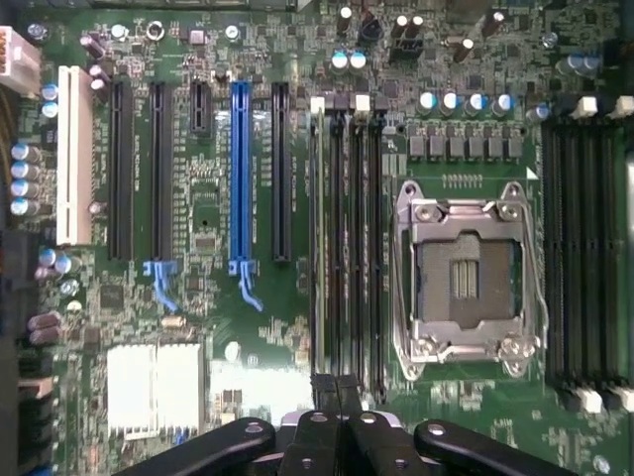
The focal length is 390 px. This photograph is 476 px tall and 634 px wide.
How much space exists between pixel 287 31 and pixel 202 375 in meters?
0.18

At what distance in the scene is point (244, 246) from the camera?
0.627ft

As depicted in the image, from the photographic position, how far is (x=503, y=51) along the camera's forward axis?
209 mm

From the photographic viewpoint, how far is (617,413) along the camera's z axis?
8.15 inches

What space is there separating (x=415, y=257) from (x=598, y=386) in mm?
114

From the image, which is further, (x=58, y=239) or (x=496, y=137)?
(x=496, y=137)

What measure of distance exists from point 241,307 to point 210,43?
0.14 m

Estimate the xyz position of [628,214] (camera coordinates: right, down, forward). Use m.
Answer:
(0.169, -0.015, 0.209)

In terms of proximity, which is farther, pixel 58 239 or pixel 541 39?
pixel 541 39

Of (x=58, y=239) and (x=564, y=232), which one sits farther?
(x=564, y=232)

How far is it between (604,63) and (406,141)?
0.12 meters

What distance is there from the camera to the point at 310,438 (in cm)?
8.9

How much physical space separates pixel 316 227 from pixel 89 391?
5.62 inches

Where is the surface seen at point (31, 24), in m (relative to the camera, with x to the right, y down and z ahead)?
(-0.147, -0.113, 0.199)

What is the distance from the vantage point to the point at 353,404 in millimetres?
114

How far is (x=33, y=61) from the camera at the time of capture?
19.0 centimetres

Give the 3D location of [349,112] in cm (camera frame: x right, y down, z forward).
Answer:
(1.7, -6.7, 20.0)

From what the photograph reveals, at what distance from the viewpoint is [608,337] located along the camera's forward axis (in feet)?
0.67

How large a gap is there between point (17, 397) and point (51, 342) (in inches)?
1.18

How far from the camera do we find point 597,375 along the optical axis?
0.20 meters

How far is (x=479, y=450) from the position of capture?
8.4 centimetres
